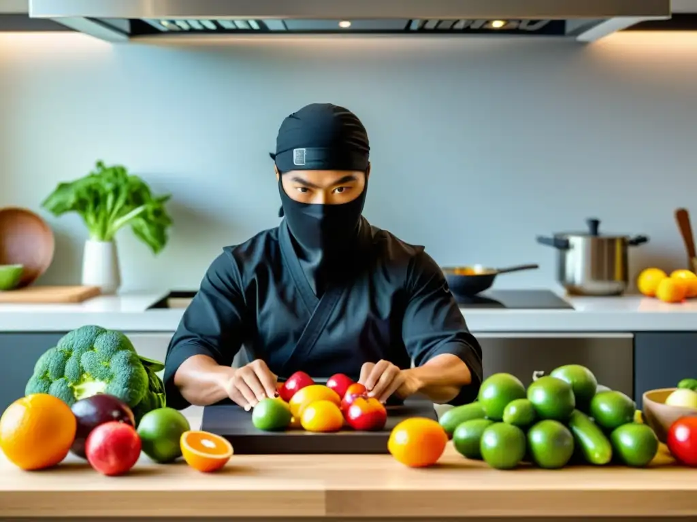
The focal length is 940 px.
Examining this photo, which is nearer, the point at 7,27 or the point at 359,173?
the point at 359,173

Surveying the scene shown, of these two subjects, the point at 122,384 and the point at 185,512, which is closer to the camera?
the point at 185,512

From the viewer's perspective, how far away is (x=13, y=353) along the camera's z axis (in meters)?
2.97

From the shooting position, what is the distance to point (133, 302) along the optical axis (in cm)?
320

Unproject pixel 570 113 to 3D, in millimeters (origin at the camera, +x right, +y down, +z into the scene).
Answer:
(825, -548, 3508)

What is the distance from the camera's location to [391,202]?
352cm

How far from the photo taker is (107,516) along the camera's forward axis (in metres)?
1.36

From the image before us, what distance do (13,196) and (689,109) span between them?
2550mm

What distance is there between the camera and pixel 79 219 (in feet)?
11.6

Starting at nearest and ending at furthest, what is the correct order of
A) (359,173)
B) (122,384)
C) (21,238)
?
(122,384) < (359,173) < (21,238)

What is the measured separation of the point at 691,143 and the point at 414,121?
1035 mm

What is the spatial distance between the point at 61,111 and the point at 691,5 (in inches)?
90.0

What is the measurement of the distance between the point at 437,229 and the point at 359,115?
514 mm

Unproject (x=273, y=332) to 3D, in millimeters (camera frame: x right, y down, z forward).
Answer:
(-177, 167, 2213)

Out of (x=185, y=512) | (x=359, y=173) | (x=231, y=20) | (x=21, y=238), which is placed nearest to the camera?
(x=185, y=512)

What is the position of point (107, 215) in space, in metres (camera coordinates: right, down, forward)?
(-0.87, -0.16, 3.38)

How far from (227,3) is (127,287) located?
1.31 metres

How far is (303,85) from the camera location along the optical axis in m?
3.49

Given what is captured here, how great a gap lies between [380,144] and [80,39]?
1169 mm

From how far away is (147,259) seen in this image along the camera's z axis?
356cm

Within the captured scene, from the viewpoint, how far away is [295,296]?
2.22 metres

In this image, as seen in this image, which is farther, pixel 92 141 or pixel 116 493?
pixel 92 141

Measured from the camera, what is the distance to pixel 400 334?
2.28m
